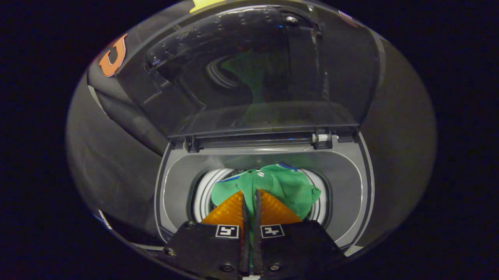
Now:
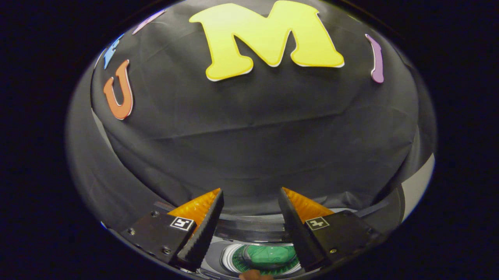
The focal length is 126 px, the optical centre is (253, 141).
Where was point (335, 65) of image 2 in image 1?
out of view
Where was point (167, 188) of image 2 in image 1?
[154, 136]
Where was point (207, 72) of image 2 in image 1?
out of view
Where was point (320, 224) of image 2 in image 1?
on the gripper
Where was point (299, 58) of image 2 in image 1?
out of view
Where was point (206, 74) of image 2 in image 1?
out of view
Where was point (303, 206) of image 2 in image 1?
on the gripper
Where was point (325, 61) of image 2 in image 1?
out of view
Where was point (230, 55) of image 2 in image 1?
out of view
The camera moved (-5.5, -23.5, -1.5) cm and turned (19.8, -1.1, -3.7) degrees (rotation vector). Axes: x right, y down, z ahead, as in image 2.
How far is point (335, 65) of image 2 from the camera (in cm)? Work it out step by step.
Match in image 1: out of view, so can't triangulate
Depth by eye: about 22.6 cm
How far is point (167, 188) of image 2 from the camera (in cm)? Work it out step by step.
Match in image 1: (154, 136)
Lens distortion: too large to triangulate
Depth by eye: about 67.7 cm
